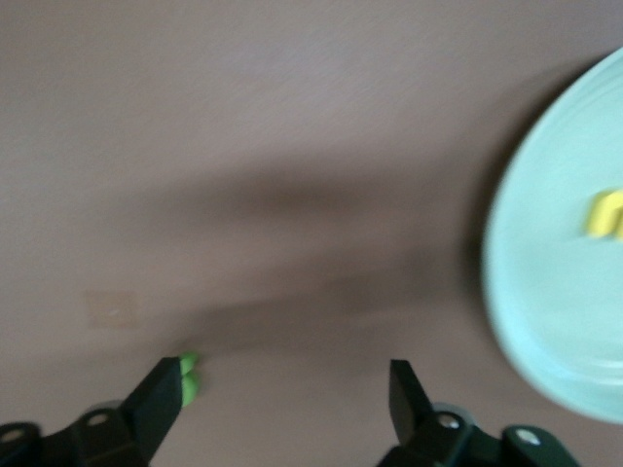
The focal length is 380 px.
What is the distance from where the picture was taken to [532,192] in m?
0.186

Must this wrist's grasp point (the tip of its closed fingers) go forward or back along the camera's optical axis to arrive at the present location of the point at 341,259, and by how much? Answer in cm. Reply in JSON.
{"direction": "forward", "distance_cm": 4.0}

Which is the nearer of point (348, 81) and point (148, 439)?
point (148, 439)

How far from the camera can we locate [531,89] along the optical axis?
181mm

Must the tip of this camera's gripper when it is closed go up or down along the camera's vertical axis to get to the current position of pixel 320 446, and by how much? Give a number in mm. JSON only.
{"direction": "down", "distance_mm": 73}

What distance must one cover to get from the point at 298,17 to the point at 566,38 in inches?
4.96

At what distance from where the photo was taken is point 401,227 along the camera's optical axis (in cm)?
19.9

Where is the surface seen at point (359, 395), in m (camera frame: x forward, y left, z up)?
(0.225, -0.027, -0.096)

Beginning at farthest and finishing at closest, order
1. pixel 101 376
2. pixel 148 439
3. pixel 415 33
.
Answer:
pixel 101 376
pixel 415 33
pixel 148 439

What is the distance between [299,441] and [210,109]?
0.661 feet

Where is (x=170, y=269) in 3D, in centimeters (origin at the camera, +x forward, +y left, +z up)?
(20.6, 7.9, -1.9)

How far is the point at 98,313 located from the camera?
8.41 inches

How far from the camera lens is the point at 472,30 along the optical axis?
17.5cm

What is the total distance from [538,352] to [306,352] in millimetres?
126

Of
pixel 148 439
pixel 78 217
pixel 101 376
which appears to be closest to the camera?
pixel 148 439

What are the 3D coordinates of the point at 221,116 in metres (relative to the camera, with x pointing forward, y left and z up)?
(0.186, 0.046, 0.059)

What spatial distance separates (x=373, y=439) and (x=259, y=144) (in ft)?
0.621

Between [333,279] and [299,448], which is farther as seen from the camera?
[299,448]

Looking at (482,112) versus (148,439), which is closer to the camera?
(148,439)

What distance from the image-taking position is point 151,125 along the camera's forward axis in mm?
187

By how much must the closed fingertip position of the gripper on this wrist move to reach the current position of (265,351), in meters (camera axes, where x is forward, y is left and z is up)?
(0.055, 0.017, -0.008)

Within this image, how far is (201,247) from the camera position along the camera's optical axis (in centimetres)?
20.3

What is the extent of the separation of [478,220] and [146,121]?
17.7 cm

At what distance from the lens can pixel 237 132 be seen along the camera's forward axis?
18.8 centimetres

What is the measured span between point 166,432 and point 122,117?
0.146m

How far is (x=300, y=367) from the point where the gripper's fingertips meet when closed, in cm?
6.0

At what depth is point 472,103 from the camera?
183mm
